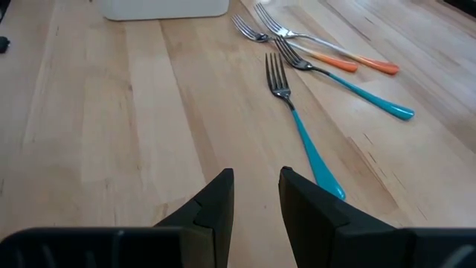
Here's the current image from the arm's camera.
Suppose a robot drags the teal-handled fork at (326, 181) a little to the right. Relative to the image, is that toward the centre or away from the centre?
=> away from the centre
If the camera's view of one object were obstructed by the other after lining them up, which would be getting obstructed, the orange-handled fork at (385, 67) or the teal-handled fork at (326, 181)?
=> the orange-handled fork
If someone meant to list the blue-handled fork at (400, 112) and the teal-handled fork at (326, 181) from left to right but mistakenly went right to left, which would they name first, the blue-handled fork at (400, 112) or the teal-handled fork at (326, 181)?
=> the blue-handled fork
